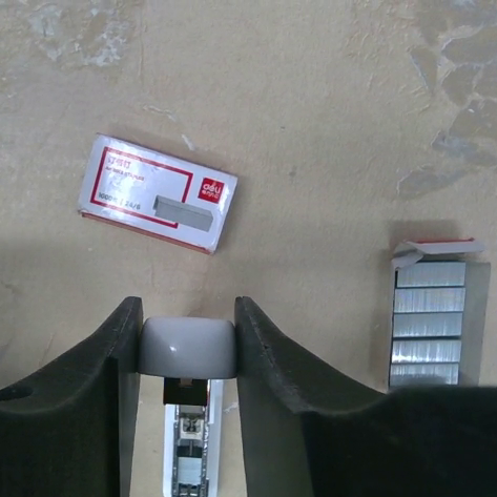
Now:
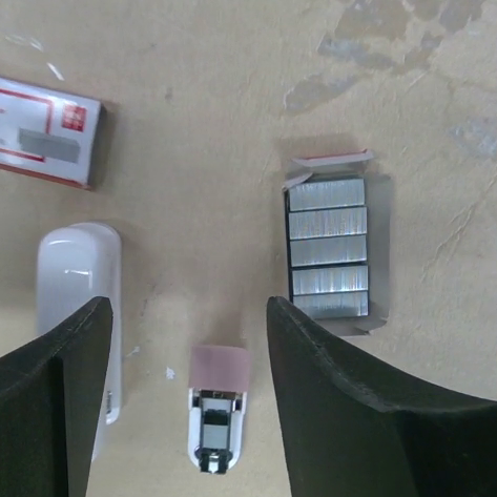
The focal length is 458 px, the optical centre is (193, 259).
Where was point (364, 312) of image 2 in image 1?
[454, 381]
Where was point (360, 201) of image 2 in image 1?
[461, 282]
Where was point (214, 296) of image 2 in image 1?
hidden
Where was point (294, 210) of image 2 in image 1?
[401, 286]
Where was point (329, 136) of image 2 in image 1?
[435, 221]
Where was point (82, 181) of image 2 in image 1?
[210, 248]
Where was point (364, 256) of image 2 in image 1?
[459, 332]
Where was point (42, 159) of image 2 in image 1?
[175, 225]
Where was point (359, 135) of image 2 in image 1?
[462, 222]
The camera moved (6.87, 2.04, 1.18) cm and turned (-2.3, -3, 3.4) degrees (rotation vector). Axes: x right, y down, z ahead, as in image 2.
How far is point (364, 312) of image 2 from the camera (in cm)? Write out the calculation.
In image 1: (454, 381)
Lens distortion: small
Without the rotation = (454, 381) rotated by (2.3, 3, -3.4) degrees = (491, 348)
Shift in x = 491 - 364 = 127 px
Pixels from centre = 491 - 193 = 298 px
Depth = (focal length · move right - pixels from centre · move ahead) / shift = (458 · 6.87 - 298 · 1.18) / 127 = (3146.46 - 351.64) / 127 = 2794.82 / 127 = 22.0 cm
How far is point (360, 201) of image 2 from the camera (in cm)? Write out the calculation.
In image 1: (461, 282)
Lens distortion: small
Without the rotation = (461, 282) rotated by (2.3, 3, -3.4) degrees = (494, 247)
Shift in x = 494 - 360 = 134 px
Pixels from centre = 494 - 193 = 301 px
Depth = (focal length · move right - pixels from centre · move ahead) / shift = (458 · 6.87 - 301 · 1.18) / 134 = (3146.46 - 355.18) / 134 = 2791.28 / 134 = 20.8 cm
